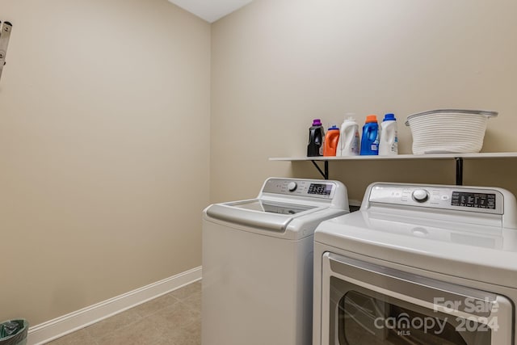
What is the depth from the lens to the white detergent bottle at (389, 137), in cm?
142.3
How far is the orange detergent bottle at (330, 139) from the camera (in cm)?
166.1
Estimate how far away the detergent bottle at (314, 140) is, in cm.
176.1
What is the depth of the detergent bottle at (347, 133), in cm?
155.6
